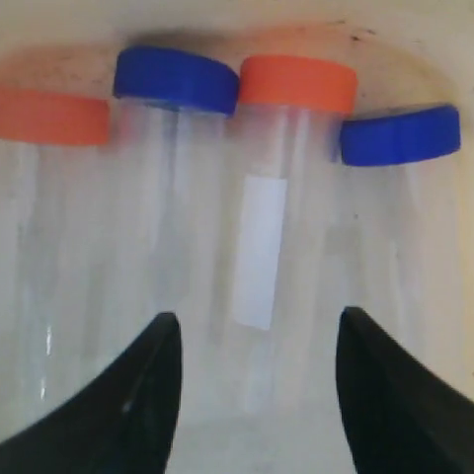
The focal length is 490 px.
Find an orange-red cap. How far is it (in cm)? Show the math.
Pixel: (12, 114)
Edge pixels: (39, 144), (45, 91)
Span in the image = sqrt((45 - 39)^2 + (144 - 91)^2) = 53 px
True span ≈ 1.4 cm
Depth = focal length * true span / span in the image = 490 * 1.4 / 53 = 12.9 cm
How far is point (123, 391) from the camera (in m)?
0.083
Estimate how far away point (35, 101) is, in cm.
12.9
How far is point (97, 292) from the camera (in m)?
0.163
